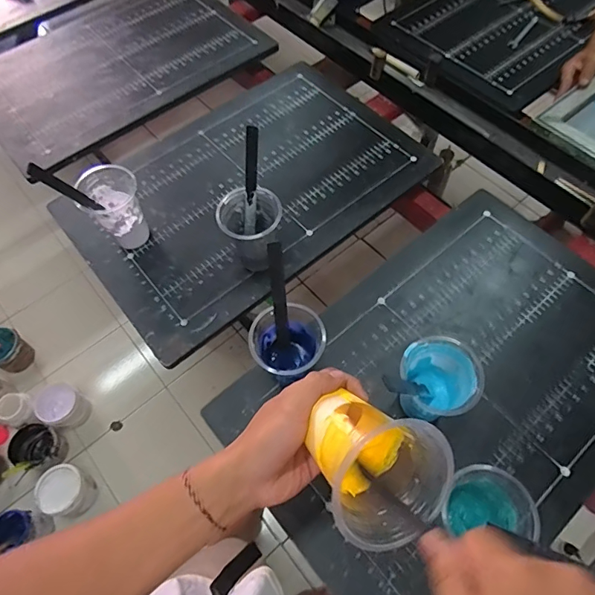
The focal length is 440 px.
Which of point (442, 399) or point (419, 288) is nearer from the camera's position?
point (442, 399)

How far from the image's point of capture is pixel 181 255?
0.718m

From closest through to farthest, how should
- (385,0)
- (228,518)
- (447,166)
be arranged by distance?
(228,518) → (385,0) → (447,166)

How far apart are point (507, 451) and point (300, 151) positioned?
1.932ft

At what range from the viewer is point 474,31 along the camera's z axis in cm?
94.6

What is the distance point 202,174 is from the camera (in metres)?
0.797

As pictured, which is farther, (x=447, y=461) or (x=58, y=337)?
(x=58, y=337)

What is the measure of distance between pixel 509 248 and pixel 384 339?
0.856 ft

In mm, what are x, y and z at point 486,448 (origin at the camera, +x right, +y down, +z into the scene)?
(244, 194, 566)

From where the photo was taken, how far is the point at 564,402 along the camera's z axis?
0.582 meters

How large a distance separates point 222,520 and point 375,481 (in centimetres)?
12.4

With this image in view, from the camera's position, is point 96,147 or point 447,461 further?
point 96,147

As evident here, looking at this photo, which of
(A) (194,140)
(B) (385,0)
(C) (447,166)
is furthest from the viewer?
(C) (447,166)

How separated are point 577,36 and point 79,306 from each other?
171.8 centimetres

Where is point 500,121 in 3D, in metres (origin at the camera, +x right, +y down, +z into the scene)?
(0.379, -0.329, 0.819)

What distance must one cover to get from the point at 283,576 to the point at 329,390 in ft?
3.436

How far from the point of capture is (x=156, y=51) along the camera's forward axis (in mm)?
938

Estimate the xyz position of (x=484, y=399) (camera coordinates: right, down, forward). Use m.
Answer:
(0.251, 0.137, 0.587)

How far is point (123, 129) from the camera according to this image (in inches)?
33.39

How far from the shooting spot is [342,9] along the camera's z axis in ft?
3.310

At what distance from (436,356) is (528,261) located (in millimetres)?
272

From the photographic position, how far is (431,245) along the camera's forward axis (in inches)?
27.75

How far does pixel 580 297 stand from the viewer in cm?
65.4
